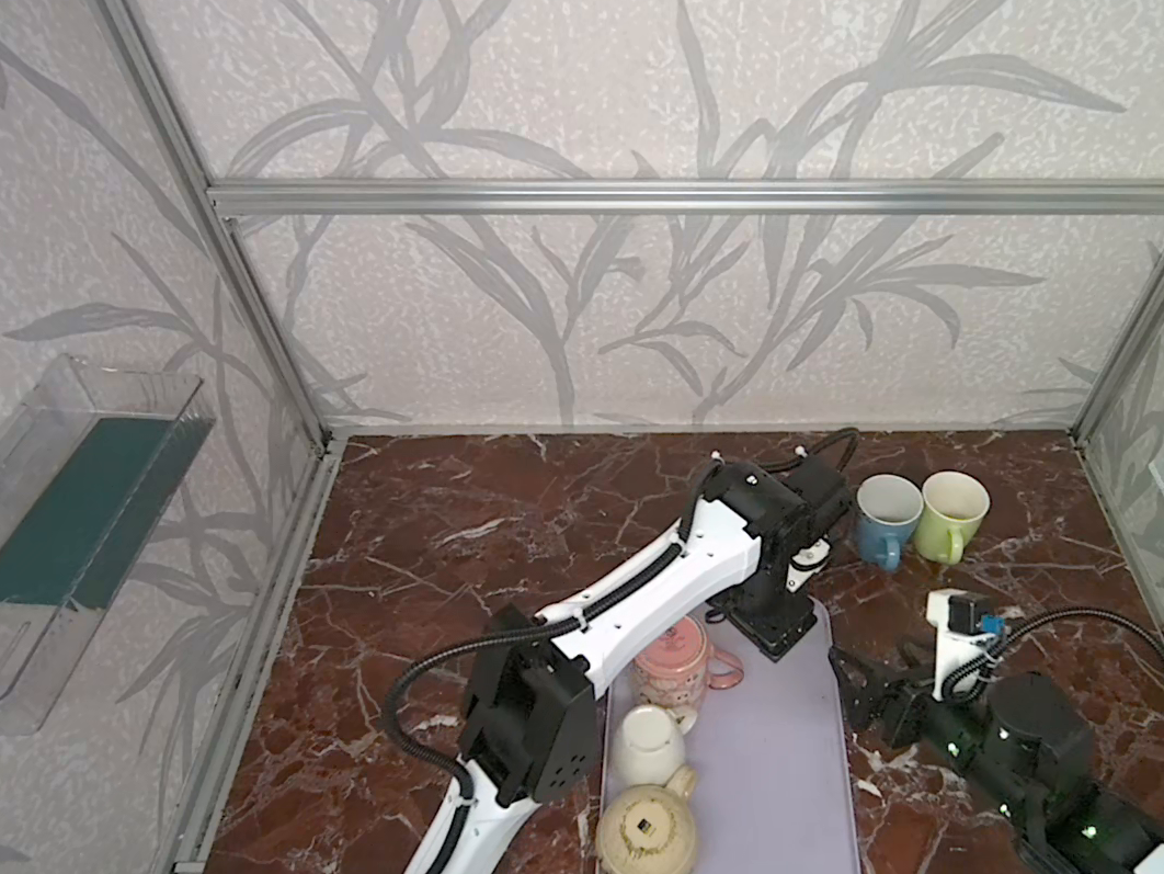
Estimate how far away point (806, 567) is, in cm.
77.1
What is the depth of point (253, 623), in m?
1.085
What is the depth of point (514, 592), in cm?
105.7
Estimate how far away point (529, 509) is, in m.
1.153
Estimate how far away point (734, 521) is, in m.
0.631
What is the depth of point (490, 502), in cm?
116.1
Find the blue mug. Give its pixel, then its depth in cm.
(890, 502), 102.7 cm
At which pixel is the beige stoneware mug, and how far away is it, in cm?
(648, 835), 77.0 cm
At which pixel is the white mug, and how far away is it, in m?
(649, 749), 0.818 m
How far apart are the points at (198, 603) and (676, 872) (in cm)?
66.3
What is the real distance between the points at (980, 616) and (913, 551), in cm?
43.3
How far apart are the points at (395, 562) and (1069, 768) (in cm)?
83.6
